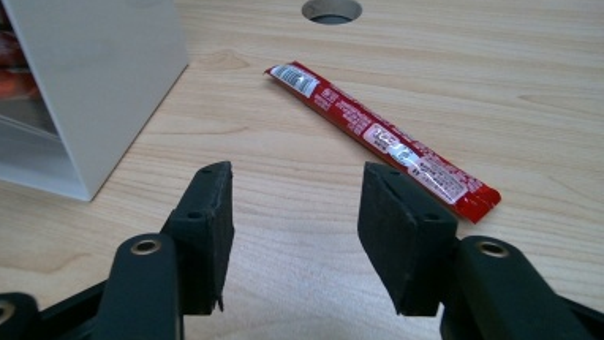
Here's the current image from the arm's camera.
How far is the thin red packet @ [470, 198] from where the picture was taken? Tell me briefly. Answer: Roughly 6.1 inches from the viewpoint.
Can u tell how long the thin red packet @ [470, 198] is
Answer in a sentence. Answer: I make the thin red packet @ [470, 198] about 5.7 inches.
